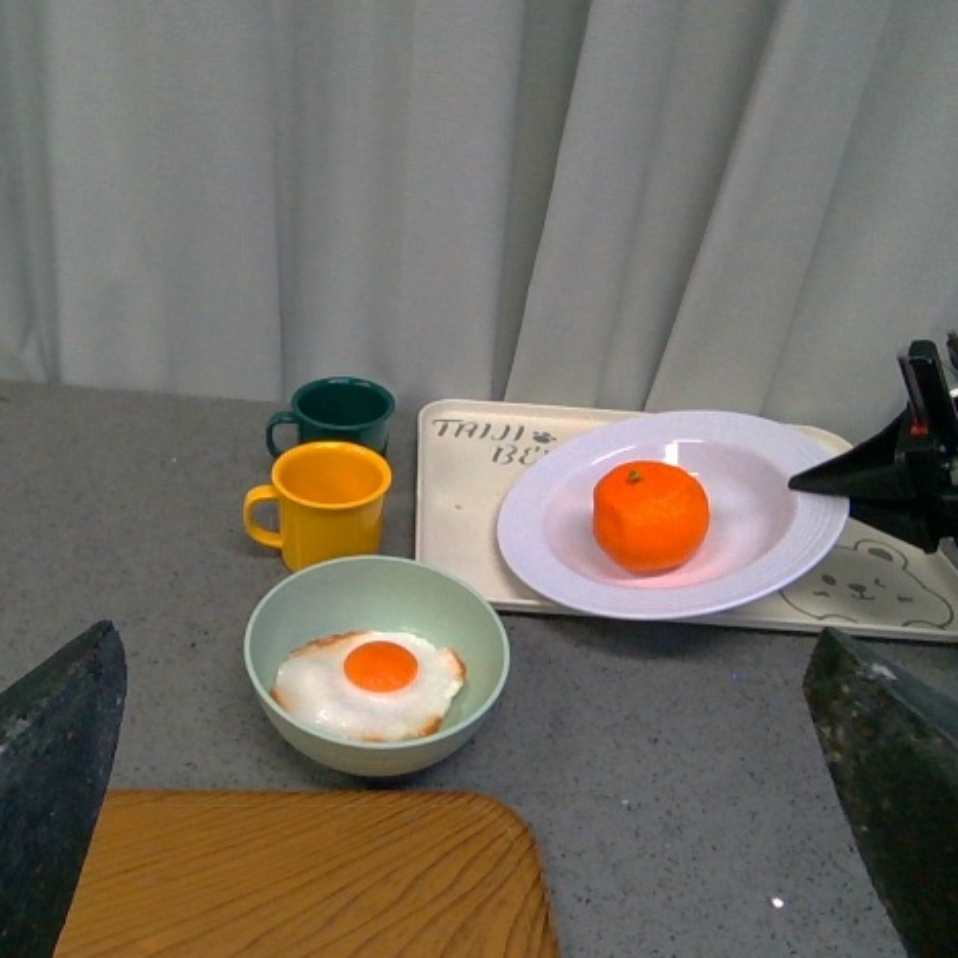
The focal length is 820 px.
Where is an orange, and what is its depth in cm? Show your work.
Position in the image: (651, 506)
Endpoints: (594, 516), (709, 516)
Size in the image = 709 - 594 = 115 px
Real size ≈ 7.2 cm
Distance from the camera = focal length * real size / size in the image = 820 * 7.2 / 115 = 51.3 cm
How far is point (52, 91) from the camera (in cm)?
61.7
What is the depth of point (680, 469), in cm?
54.9
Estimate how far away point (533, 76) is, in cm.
60.4
